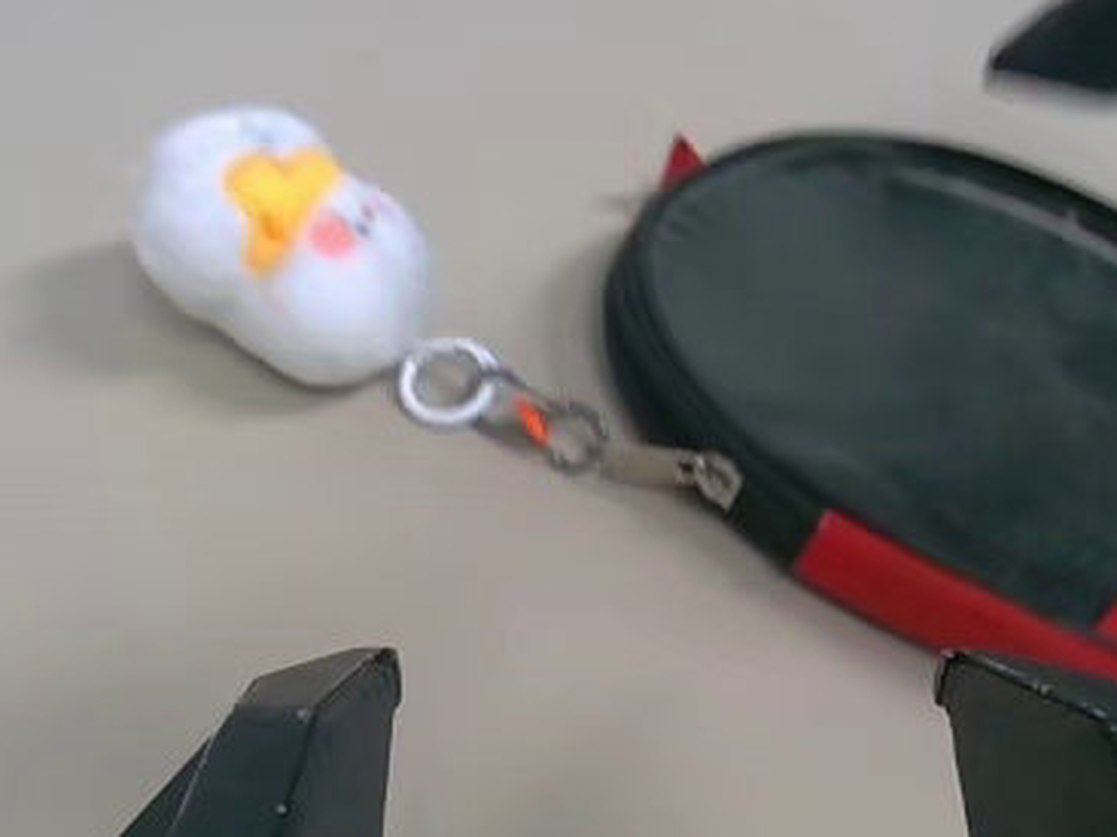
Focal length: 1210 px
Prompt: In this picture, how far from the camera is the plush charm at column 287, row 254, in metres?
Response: Roughly 0.231 metres.

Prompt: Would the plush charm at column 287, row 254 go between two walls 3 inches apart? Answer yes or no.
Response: Yes.

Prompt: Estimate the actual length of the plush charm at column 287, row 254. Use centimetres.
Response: Roughly 6.3 centimetres.

